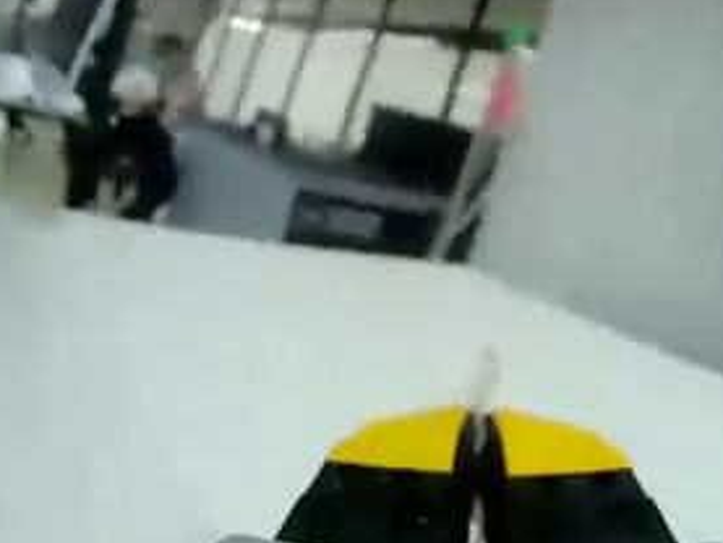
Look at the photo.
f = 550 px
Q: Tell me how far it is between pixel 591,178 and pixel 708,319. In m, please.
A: 0.89 m
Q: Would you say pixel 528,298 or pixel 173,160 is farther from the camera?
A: Pixel 173,160
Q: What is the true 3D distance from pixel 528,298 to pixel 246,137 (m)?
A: 1.92 m
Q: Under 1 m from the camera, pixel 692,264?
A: No
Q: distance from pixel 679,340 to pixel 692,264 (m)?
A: 0.34 m
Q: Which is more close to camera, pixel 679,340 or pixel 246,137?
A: Pixel 679,340
